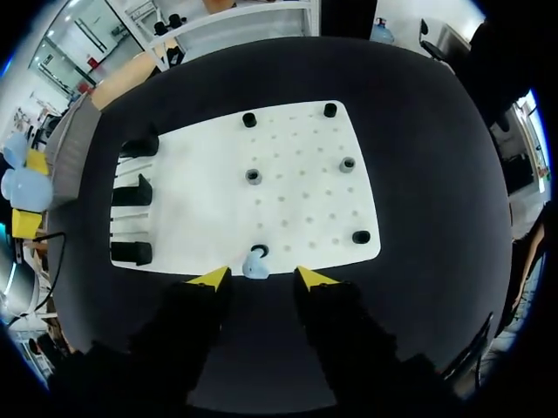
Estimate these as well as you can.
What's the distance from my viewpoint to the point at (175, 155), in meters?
approximately 0.18 meters
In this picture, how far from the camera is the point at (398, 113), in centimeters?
approximately 16 centimeters
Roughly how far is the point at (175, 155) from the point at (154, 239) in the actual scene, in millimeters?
approximately 92 millimeters
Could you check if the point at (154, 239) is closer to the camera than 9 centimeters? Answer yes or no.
no
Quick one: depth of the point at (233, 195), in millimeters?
approximately 159 millimeters
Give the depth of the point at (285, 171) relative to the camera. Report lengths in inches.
approximately 6 inches
